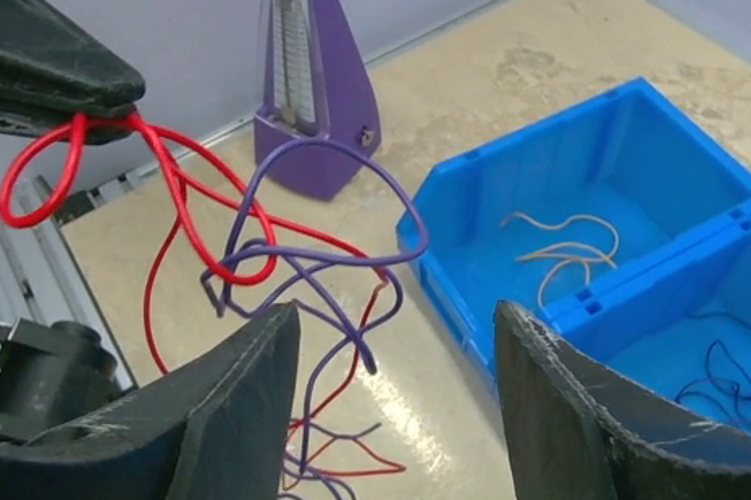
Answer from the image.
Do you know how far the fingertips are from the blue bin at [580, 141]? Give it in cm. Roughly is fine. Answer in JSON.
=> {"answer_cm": 43}
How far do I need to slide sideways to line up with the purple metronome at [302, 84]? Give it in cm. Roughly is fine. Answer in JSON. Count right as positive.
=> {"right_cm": -8}
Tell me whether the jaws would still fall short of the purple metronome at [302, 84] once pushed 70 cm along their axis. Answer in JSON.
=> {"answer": false}
